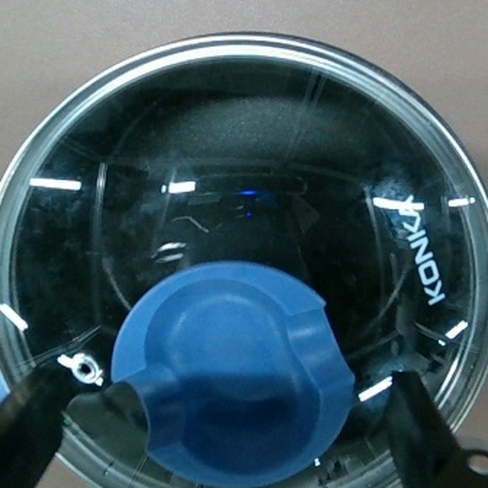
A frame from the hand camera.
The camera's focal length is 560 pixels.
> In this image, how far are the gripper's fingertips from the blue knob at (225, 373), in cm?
2.4 cm.
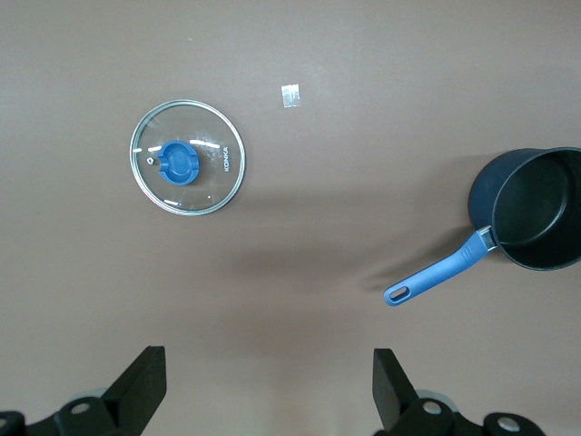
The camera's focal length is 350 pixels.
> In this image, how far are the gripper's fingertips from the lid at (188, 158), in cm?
37.6 cm.
